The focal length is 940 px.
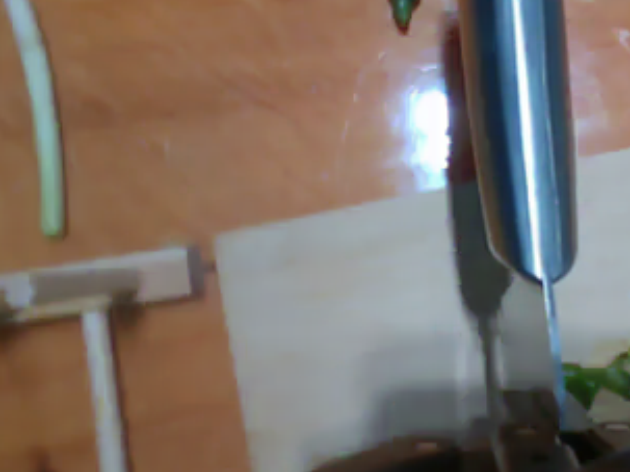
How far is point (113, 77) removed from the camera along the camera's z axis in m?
0.39

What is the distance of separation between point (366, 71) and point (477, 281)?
9.3 cm

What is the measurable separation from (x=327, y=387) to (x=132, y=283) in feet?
0.27

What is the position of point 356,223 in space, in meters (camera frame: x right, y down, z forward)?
(0.016, -0.005, 0.350)

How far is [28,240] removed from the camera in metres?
0.39

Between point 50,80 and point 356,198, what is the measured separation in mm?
135

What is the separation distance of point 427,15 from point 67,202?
163 millimetres

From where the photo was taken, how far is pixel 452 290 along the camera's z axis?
0.34m

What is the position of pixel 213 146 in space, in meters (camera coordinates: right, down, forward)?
(-0.041, -0.036, 0.377)

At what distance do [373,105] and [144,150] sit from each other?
0.310 feet

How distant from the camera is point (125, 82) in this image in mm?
384

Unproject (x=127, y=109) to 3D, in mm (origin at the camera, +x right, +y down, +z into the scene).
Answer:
(-75, -51, 384)

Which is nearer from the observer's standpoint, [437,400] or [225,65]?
[437,400]

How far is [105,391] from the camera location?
36.8cm

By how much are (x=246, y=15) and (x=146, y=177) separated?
0.08 m

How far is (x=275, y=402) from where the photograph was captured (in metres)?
0.35

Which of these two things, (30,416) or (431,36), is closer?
(431,36)

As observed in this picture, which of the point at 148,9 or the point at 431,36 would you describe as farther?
the point at 148,9

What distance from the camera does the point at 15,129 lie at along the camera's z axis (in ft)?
1.29

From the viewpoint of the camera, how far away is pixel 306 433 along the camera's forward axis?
1.156ft

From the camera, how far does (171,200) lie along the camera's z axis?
38.0 cm
